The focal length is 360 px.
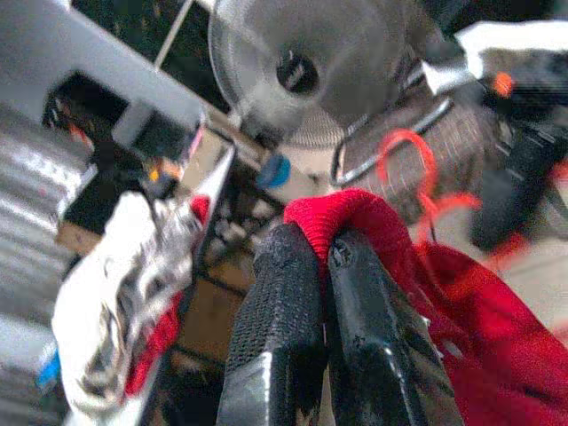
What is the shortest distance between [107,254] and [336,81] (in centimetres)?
65.7

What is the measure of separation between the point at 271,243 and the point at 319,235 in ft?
0.035

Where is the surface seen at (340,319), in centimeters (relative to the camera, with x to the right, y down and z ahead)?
(0.9, 1.8, 6.3)

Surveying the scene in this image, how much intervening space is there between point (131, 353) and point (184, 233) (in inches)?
10.91

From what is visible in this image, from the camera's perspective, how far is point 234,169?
1047 millimetres

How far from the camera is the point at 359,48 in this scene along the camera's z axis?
2.497 feet

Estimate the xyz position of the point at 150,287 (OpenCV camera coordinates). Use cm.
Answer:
(-27.7, 14.8, 72.7)

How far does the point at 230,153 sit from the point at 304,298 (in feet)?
3.330

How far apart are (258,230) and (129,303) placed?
0.513 metres

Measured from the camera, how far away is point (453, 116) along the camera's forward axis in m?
0.782

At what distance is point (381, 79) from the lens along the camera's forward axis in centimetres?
82.7

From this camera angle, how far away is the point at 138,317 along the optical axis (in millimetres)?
716

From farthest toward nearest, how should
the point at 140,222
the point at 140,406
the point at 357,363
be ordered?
the point at 140,222 → the point at 140,406 → the point at 357,363

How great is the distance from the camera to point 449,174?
2.478 feet

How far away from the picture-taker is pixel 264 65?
852mm

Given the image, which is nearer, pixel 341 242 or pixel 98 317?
pixel 341 242

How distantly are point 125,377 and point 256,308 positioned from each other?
754mm

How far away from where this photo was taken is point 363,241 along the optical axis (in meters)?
0.077

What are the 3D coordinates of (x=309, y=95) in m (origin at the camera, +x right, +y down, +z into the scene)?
(0.051, -0.282, 0.861)

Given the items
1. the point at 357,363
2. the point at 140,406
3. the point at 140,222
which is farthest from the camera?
the point at 140,222

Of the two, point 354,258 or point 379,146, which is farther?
point 379,146

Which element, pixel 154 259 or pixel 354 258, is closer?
pixel 354 258

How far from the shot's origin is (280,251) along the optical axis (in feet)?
0.240
